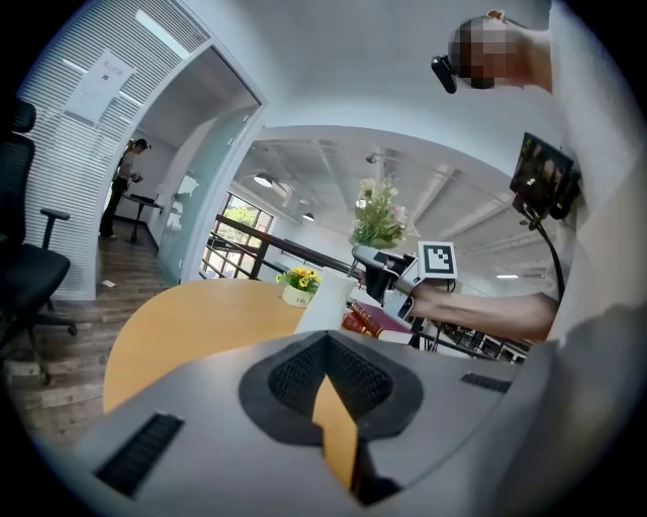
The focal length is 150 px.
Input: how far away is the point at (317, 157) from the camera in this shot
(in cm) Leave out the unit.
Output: 359.3
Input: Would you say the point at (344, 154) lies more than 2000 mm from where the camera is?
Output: yep
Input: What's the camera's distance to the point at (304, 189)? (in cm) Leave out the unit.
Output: 527.5
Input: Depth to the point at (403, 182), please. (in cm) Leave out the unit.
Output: 352.8
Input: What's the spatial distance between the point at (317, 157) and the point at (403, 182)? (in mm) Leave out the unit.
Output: 2371
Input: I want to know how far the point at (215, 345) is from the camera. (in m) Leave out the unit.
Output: 0.245
